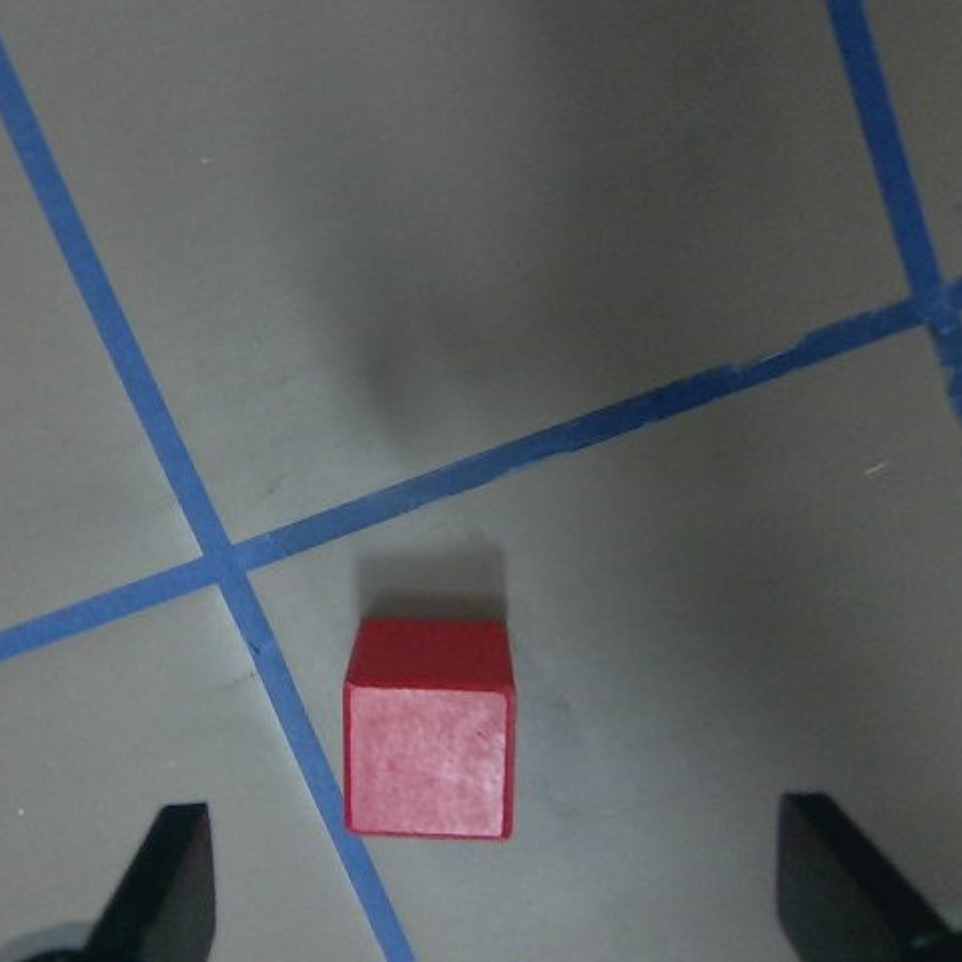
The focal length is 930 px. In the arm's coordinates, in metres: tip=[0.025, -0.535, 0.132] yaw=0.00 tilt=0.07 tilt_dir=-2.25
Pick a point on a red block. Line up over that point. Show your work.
Red block: pixel (431, 702)
Going straight down, the gripper lands at: (477, 582)
Offset right in the picture ~ -0.014 m
Offset up in the picture ~ -0.022 m
Picture right, in the arm's axes = (cos(yaw), sin(yaw)) = (cos(0.00), sin(0.00)) = (1.000, 0.000)
Picture up, in the arm's axes = (-sin(yaw), cos(yaw)) = (0.000, 1.000)
Move = offset right * picture right + offset up * picture up = -0.014 * (1.000, 0.000) + (-0.022) * (0.000, 1.000) = (-0.014, -0.022) m
Target = tip + move = (0.025, -0.535) + (-0.014, -0.022) = (0.011, -0.557) m
Length of the move = sqrt((-0.014)**2 + (-0.022)**2) = 0.026 m
Lined up before moving (within 0.02 m)? 0.026 >= 0.02, so no
